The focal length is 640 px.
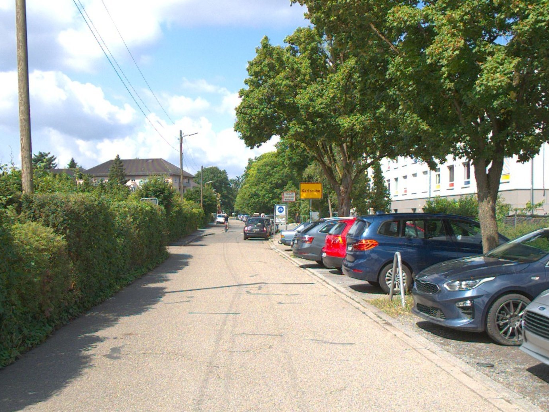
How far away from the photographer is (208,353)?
732cm

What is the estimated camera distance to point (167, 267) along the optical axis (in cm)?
1962

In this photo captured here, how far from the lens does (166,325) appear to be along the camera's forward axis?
9018 mm

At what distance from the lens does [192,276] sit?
55.4 ft

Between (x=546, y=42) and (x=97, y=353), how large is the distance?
6.88 meters

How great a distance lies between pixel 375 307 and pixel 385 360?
13.9 feet

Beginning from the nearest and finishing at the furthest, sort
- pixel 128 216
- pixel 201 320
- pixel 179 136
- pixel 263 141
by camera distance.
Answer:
pixel 201 320
pixel 128 216
pixel 263 141
pixel 179 136

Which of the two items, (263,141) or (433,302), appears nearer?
(433,302)

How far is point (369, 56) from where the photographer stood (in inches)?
430

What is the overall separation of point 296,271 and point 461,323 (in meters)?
11.0

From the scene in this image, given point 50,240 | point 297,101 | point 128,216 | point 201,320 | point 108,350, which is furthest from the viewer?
point 297,101

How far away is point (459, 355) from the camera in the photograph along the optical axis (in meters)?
7.40

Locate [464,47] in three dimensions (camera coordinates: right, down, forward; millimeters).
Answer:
(2602, -2069, 8963)

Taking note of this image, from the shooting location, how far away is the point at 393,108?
12788 millimetres

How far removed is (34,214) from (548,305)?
23.2 ft

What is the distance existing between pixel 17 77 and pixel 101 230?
2785mm

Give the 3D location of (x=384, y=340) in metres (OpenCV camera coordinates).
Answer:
(1.39, 1.63, 8.22)

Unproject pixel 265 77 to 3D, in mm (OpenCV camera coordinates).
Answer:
(-343, -4877, 25520)

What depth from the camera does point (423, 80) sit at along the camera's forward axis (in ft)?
39.7

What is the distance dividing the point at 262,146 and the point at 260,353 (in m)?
20.7

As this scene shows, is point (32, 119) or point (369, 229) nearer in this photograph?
point (32, 119)

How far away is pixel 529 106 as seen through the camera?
11.9 metres

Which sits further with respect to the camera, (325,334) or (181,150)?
(181,150)
